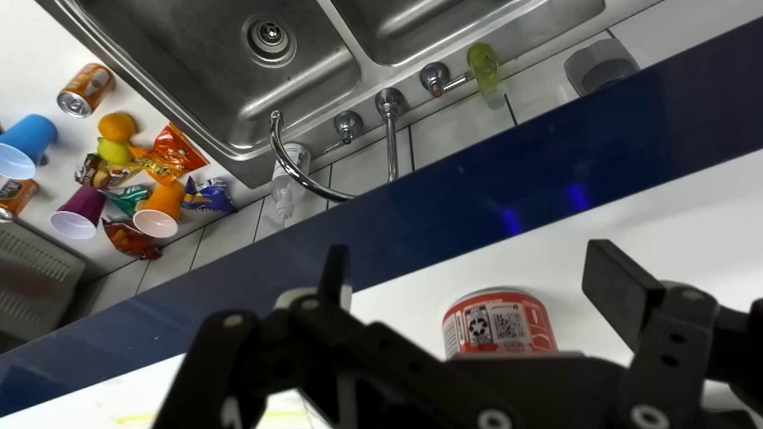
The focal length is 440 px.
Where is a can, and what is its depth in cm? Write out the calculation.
Location: (496, 320)
Endpoints: (442, 324), (548, 318)
Size in pixels = √((548 - 442)² + (324 - 318)²) = 106 px
True size ≈ 5.3 cm
Depth = focal length · true size / size in pixels = 440 · 5.3 / 106 = 22.0 cm
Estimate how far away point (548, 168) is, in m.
0.209
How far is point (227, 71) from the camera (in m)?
0.966
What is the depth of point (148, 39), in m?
0.883
